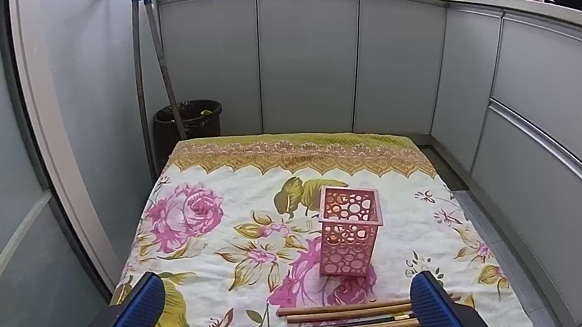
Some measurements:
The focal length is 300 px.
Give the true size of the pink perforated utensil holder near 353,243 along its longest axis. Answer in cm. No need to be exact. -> 11 cm
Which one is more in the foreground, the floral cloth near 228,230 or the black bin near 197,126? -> the floral cloth
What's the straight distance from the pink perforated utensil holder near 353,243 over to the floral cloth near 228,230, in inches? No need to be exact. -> 8 in
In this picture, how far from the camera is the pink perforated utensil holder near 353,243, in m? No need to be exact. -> 0.34 m
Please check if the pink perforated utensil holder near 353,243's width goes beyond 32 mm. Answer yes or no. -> yes
